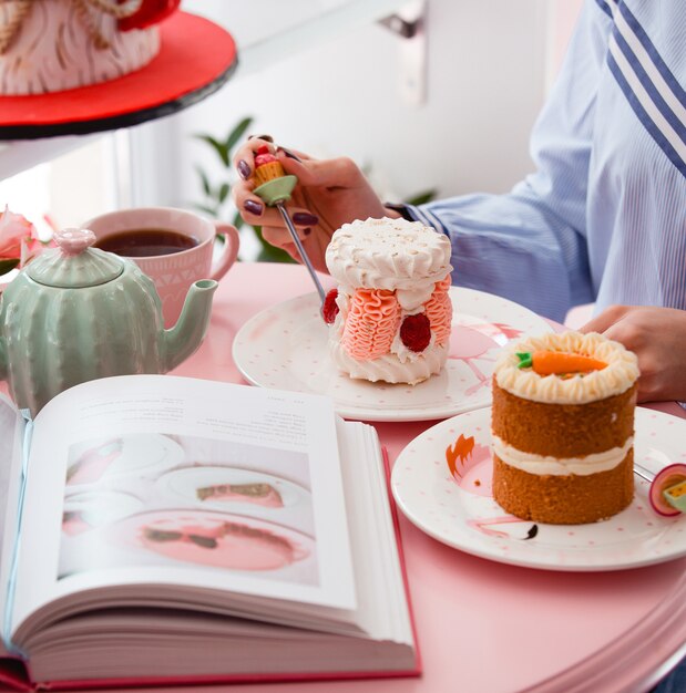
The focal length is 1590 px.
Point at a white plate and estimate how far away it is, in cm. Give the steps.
Pixel: (441, 395)
Edges: (235, 362), (552, 329)
Apparent span = sqrt((552 - 235)^2 + (362 - 329)^2) = 319 px
Real span ≈ 21.5 cm
Distance = focal length * real span / apparent span = 1590 * 21.5 / 319 = 107.2 cm
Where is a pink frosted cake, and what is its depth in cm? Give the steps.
Pixel: (388, 300)
Edges: (386, 218), (392, 382)
Apparent span = sqrt((392 - 386)^2 + (382 - 218)^2) = 164 px
Real span ≈ 10.4 cm
Distance = focal length * real span / apparent span = 1590 * 10.4 / 164 = 100.8 cm
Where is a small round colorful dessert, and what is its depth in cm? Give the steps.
Pixel: (563, 427)
Edges: (559, 523), (570, 332)
Apparent span = sqrt((570 - 559)^2 + (523 - 332)^2) = 191 px
Real span ≈ 10.4 cm
Distance = focal length * real span / apparent span = 1590 * 10.4 / 191 = 86.6 cm
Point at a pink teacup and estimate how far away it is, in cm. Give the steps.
Pixel: (167, 248)
Edges: (86, 221), (228, 268)
Apparent span = sqrt((228 - 86)^2 + (268 - 221)^2) = 150 px
Real span ≈ 10.5 cm
Distance = focal length * real span / apparent span = 1590 * 10.5 / 150 = 111.3 cm
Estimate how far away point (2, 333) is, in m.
0.96
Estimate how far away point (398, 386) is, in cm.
103.2
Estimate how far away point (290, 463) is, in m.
0.87
